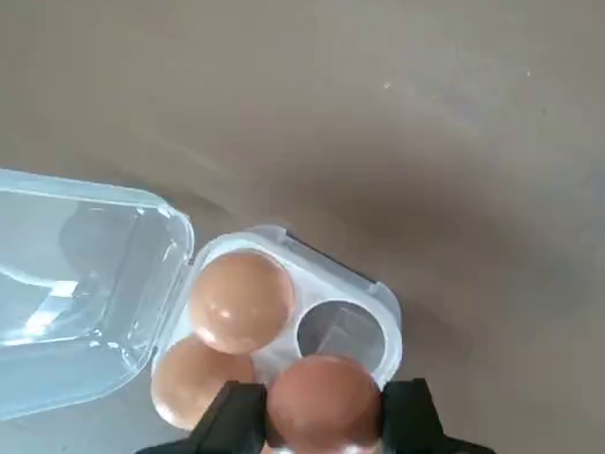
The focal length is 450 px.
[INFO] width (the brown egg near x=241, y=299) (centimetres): 4.0
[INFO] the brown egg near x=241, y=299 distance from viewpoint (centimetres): 17.9
